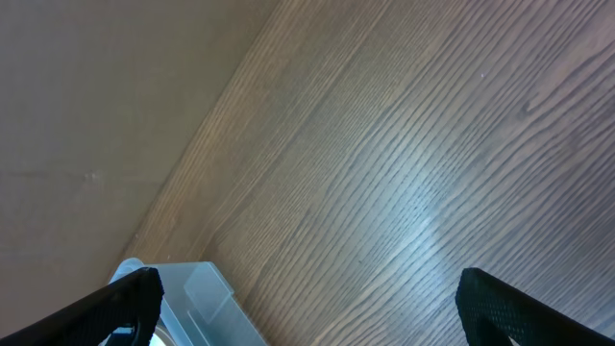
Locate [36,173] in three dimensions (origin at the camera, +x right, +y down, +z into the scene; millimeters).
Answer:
(-356, 2, 410)

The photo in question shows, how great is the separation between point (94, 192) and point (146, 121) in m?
0.143

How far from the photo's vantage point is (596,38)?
29.6 cm

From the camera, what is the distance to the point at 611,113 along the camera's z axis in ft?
0.936

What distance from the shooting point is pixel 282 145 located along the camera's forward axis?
455 mm

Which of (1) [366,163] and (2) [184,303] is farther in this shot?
(2) [184,303]

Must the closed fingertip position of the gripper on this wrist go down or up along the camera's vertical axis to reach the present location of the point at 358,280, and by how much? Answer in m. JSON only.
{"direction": "down", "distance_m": 0.099}

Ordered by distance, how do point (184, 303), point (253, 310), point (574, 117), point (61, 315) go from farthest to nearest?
point (184, 303)
point (253, 310)
point (574, 117)
point (61, 315)

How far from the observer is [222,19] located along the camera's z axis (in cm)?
44.6

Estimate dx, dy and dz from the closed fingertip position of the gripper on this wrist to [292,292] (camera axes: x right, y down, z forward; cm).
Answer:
(-1.6, 13.1, 33.1)

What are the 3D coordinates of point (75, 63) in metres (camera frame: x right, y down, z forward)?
(-0.269, -0.126, 0.362)

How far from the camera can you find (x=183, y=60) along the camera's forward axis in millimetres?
446

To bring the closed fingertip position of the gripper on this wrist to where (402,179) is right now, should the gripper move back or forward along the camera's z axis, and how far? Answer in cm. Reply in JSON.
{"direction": "forward", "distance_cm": 27.6}

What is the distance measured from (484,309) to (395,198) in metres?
0.298

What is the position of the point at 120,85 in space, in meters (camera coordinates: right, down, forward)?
(-0.244, -0.115, 0.410)

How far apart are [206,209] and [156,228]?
130mm

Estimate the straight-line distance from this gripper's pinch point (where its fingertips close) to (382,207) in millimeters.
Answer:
299

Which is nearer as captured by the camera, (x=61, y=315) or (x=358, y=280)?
(x=61, y=315)

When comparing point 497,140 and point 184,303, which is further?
point 184,303

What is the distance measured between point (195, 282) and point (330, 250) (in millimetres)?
245

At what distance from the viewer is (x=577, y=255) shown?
0.288 m

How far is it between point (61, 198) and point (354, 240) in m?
0.428

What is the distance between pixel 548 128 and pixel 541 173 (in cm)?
4.6

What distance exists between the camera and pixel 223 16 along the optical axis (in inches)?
17.51

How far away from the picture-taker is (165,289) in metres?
0.494

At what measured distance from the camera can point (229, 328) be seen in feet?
1.536

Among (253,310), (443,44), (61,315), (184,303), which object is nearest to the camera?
(61,315)
